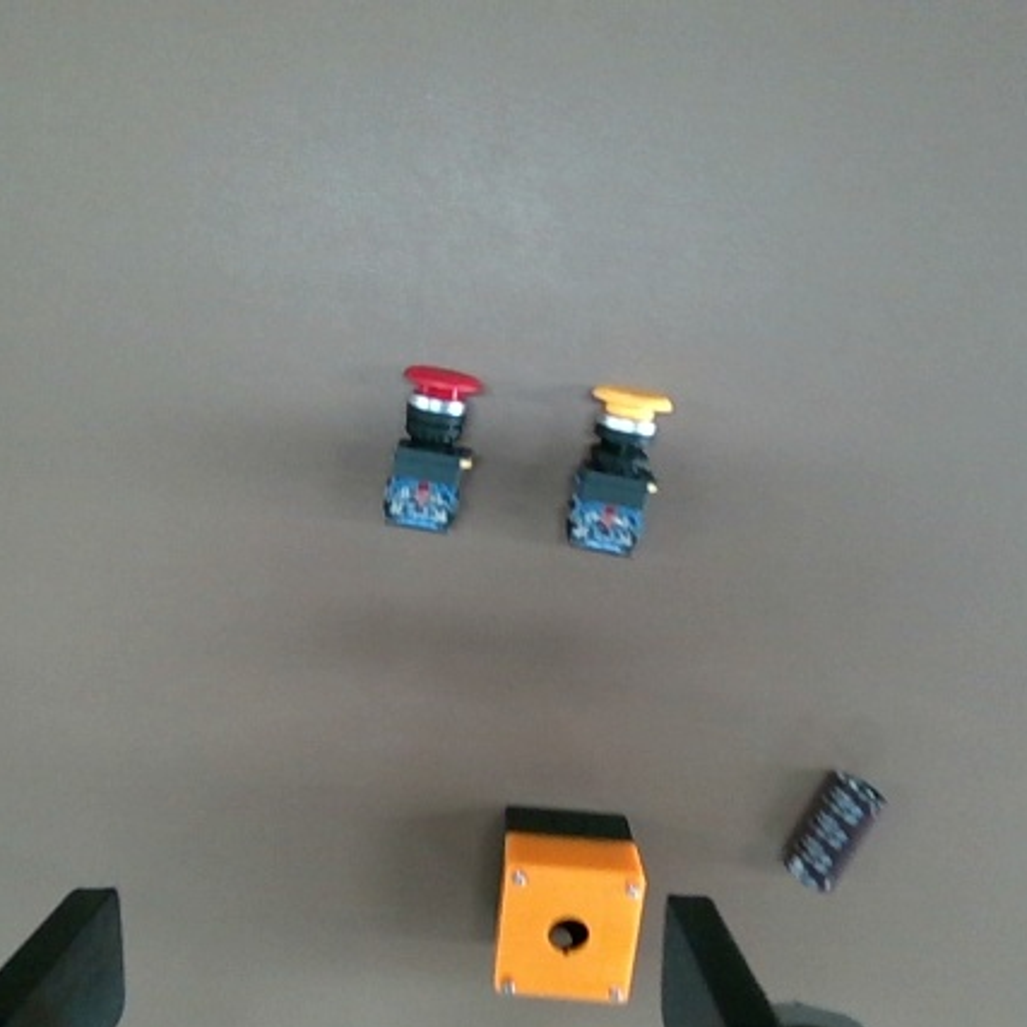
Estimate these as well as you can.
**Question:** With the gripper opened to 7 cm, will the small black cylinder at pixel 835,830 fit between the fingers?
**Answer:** Yes

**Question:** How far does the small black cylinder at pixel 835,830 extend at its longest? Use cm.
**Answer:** Probably 6.8 cm.

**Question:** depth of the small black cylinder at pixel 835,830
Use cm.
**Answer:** 50.9 cm from the camera.

